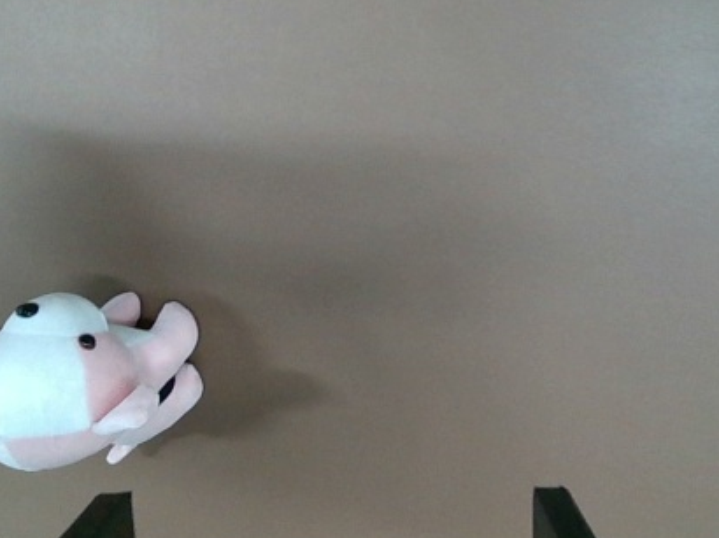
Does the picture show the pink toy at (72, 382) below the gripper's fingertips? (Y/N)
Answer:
N.
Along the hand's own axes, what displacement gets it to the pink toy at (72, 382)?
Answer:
182 millimetres to the left, 52 millimetres down and 263 millimetres forward.
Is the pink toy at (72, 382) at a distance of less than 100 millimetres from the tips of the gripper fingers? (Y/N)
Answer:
N.
